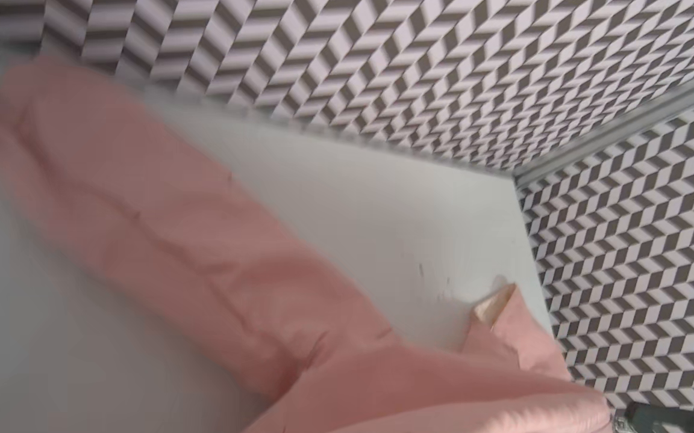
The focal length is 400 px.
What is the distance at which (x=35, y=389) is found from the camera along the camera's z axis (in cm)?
29.1

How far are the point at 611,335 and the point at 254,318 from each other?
0.66m

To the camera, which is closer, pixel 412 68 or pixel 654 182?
pixel 412 68

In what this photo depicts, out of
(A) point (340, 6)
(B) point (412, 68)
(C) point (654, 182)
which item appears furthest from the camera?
(C) point (654, 182)

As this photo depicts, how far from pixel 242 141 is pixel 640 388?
0.74 metres

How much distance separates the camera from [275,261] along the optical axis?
0.36m

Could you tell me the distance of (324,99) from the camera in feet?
1.65

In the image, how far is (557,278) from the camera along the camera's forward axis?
756mm

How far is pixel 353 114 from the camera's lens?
539 mm

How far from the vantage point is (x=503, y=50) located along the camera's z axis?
45.2 centimetres

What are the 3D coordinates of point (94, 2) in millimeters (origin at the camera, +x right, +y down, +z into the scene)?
(-199, -161, 359)

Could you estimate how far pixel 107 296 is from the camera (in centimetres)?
33.6

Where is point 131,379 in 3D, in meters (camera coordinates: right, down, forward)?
(-0.158, 0.115, 0.320)

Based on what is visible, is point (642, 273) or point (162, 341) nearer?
point (162, 341)

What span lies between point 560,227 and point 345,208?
0.48 meters

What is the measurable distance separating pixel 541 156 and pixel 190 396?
2.277 ft

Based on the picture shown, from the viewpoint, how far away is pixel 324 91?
49.1cm

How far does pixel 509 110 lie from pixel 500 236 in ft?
0.69

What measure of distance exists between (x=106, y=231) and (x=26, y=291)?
60 mm

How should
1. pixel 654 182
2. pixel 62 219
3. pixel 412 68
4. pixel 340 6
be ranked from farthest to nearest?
pixel 654 182, pixel 412 68, pixel 340 6, pixel 62 219

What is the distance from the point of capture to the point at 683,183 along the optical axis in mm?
581

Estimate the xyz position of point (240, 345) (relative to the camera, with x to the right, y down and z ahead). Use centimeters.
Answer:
(-8.4, 10.0, 33.9)

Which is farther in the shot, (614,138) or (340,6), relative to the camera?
(614,138)
